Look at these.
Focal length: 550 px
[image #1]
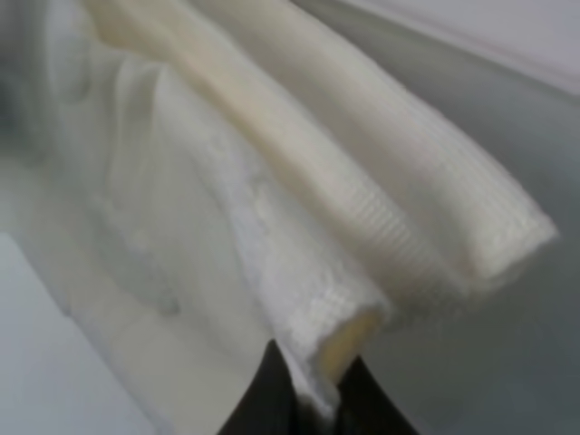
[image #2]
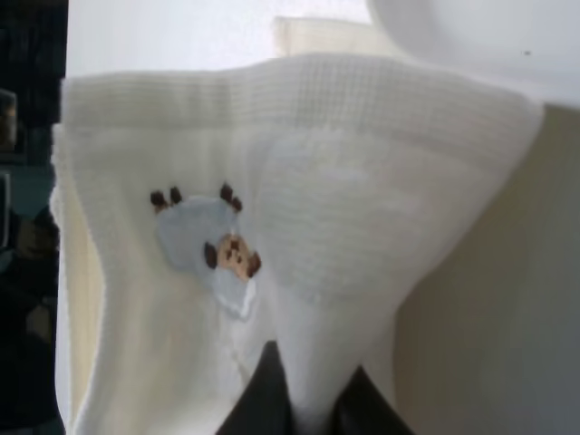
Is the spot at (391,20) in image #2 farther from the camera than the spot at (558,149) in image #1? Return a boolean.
False

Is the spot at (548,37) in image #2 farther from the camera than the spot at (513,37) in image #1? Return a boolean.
False

